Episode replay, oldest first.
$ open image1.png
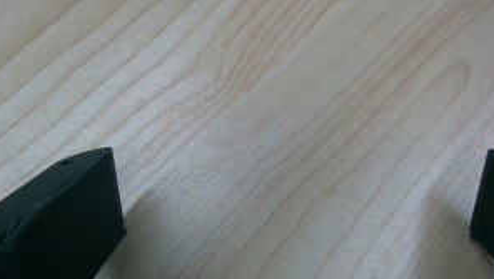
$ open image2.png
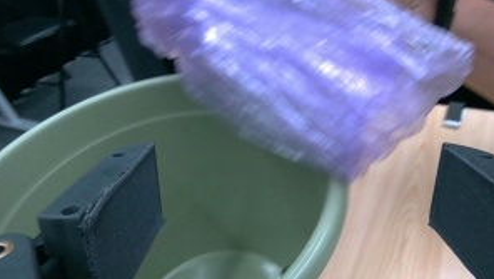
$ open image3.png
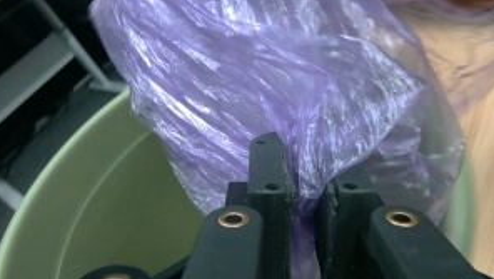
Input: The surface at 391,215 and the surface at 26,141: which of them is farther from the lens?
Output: the surface at 26,141
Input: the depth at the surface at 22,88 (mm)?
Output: 1815 mm
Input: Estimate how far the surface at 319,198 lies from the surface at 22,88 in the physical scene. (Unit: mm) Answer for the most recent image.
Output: 2066 mm
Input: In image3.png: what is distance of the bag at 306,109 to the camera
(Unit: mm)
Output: 104 mm
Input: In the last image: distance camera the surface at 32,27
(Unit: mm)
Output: 1885 mm
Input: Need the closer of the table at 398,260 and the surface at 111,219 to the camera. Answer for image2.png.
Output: the surface at 111,219
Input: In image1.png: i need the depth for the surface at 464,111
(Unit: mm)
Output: 107 mm
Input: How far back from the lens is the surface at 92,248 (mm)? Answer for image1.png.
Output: 74 mm
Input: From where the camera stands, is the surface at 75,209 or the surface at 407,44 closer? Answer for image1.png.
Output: the surface at 75,209
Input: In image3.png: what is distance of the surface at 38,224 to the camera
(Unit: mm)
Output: 197 mm
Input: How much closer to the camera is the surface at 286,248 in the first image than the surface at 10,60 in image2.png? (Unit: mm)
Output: 1920 mm
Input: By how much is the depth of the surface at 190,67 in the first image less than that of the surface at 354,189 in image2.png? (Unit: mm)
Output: 306 mm
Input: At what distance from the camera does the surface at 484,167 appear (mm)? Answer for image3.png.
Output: 324 mm
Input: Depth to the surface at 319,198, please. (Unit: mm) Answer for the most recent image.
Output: 89 mm
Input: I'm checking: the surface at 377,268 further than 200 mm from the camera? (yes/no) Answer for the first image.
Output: no
